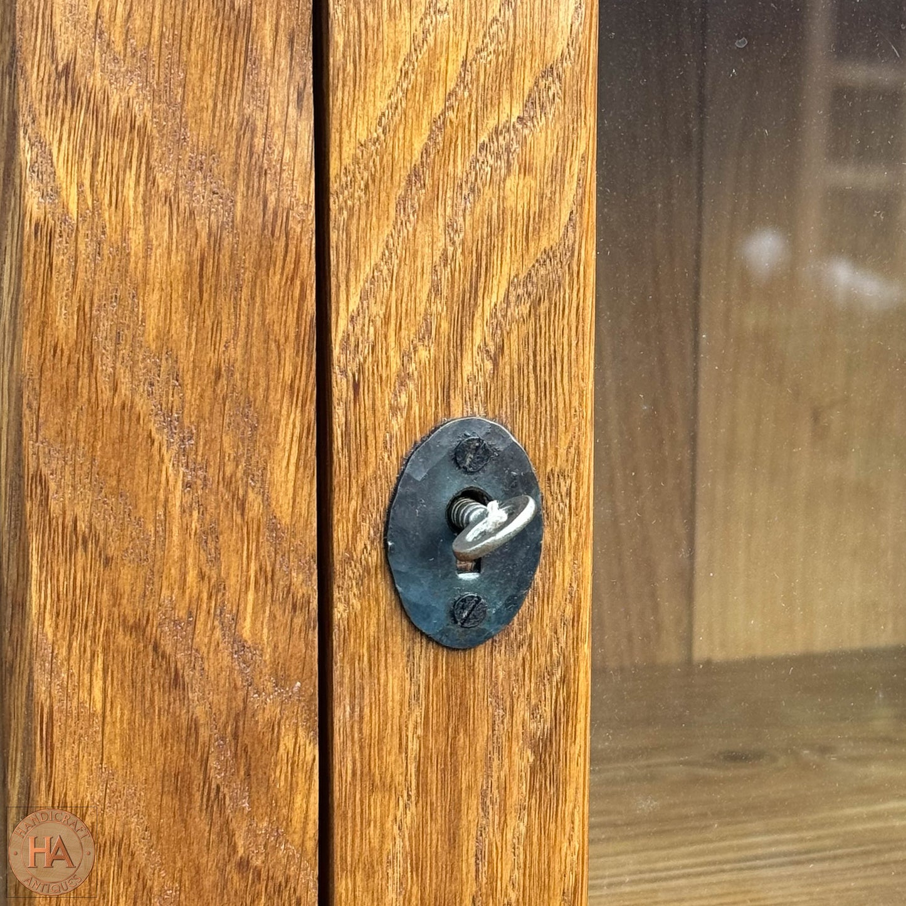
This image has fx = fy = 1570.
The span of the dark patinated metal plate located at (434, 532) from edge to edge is four centimetres.
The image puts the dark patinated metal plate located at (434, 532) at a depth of thirty-six centimetres.
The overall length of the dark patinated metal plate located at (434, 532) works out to five centimetres.
